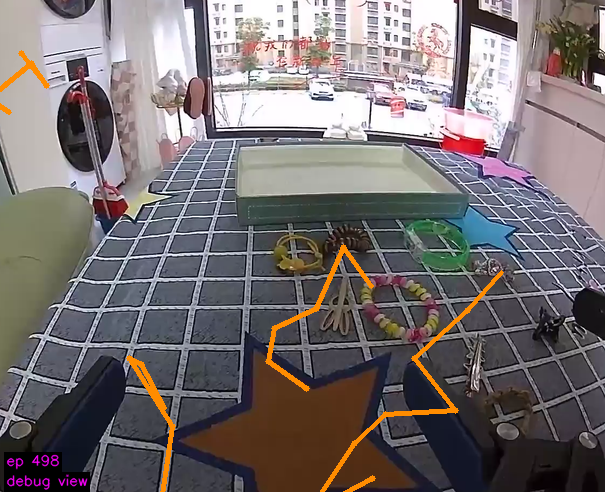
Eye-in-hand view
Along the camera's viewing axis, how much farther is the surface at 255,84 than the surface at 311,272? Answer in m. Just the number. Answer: 1.74
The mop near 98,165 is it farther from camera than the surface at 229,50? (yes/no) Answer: no
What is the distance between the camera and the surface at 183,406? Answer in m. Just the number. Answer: 0.18
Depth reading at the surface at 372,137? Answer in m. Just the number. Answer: 2.15
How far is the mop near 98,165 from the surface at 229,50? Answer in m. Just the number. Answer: 1.25
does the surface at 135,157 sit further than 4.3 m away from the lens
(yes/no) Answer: no
